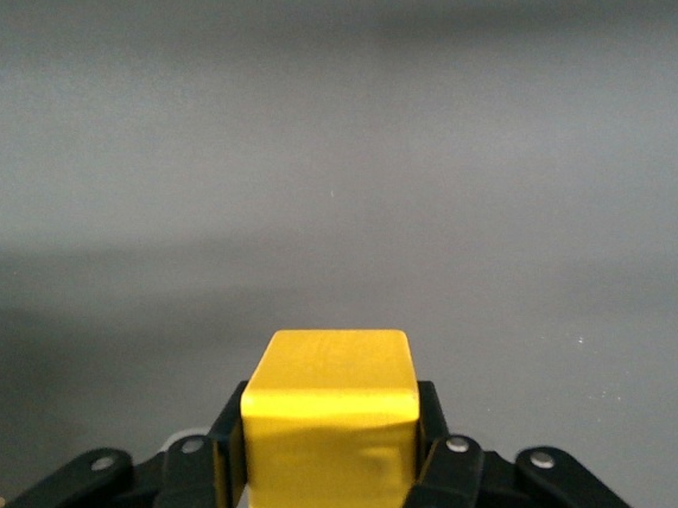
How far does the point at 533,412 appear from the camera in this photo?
0.514m

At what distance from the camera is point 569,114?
0.431m

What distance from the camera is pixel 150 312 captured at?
0.500 metres

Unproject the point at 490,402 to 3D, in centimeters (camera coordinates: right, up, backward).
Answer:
(17.2, -16.8, -51.2)

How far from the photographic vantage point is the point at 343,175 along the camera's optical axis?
454 mm

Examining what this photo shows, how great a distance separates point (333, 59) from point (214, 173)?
15.9cm

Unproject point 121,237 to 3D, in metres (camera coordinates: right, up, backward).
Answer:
(-0.224, 0.017, -0.480)

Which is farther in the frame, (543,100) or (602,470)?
(602,470)

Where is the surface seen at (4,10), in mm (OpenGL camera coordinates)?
(-308, 225, -430)

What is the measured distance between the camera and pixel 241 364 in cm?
51.2

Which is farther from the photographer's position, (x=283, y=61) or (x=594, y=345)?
(x=594, y=345)

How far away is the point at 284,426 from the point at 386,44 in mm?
385

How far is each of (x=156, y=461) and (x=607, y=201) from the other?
47.1cm

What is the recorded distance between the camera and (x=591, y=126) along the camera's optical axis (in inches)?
17.01

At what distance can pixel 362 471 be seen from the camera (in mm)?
132

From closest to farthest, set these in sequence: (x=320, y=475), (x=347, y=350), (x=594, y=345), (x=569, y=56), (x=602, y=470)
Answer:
(x=320, y=475)
(x=347, y=350)
(x=569, y=56)
(x=594, y=345)
(x=602, y=470)

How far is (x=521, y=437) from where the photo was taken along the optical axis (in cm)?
52.2

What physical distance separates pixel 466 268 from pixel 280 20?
11.83 inches

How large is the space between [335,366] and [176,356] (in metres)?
0.414

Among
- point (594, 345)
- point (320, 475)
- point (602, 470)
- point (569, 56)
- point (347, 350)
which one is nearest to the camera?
point (320, 475)

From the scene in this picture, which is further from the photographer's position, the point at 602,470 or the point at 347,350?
the point at 602,470

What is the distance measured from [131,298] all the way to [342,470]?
42.7 centimetres

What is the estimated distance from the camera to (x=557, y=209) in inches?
17.87
